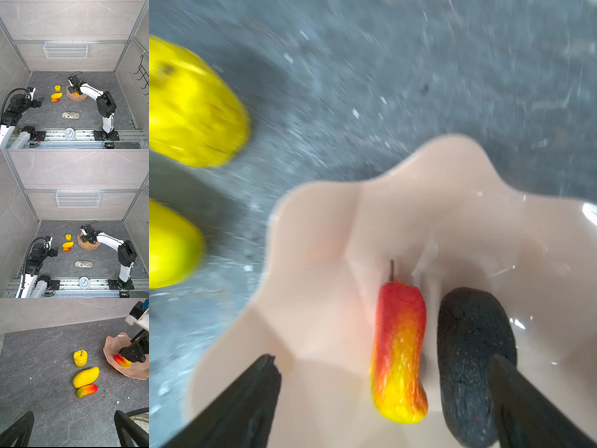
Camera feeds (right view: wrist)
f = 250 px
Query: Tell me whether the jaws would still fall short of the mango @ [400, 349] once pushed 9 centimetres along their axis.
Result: no
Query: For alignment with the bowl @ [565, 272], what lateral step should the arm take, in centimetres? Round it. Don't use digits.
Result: right: twelve centimetres
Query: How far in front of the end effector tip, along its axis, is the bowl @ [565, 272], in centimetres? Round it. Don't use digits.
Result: seven centimetres
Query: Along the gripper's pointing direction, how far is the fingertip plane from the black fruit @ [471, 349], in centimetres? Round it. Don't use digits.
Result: four centimetres
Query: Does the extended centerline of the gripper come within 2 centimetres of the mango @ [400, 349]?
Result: no
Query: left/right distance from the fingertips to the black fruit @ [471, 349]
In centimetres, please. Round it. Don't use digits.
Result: right: five centimetres
